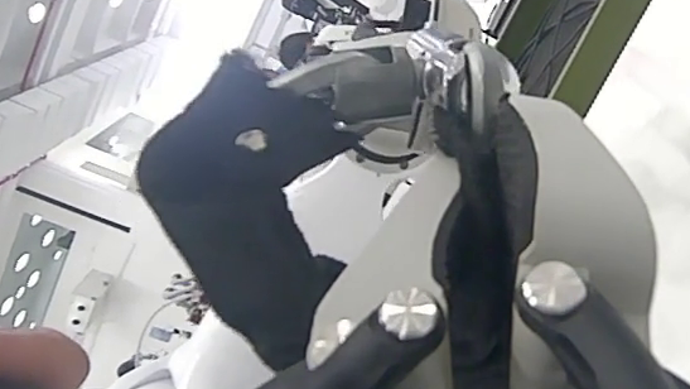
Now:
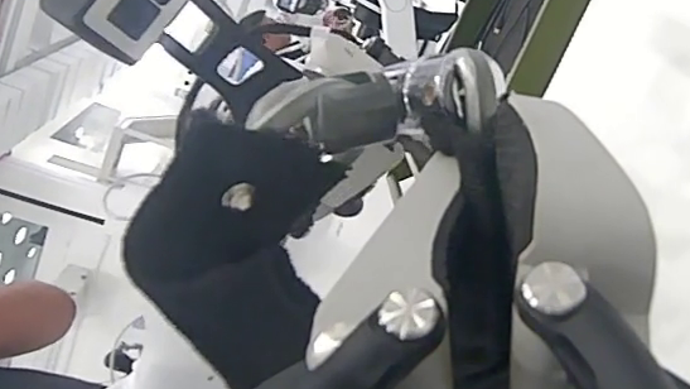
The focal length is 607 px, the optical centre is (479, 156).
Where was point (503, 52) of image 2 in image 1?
hidden
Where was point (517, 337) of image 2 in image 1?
on the gripper
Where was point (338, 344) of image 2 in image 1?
on the gripper
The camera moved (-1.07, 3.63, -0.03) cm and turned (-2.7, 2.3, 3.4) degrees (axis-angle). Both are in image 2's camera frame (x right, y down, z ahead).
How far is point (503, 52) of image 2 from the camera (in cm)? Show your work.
Same point in image 1: hidden, so can't triangulate
Depth by eye ~ 87.9 cm
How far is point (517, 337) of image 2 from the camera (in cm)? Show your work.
Same point in image 1: it moves with the camera, so can't triangulate
Depth by eye ~ 8.8 cm
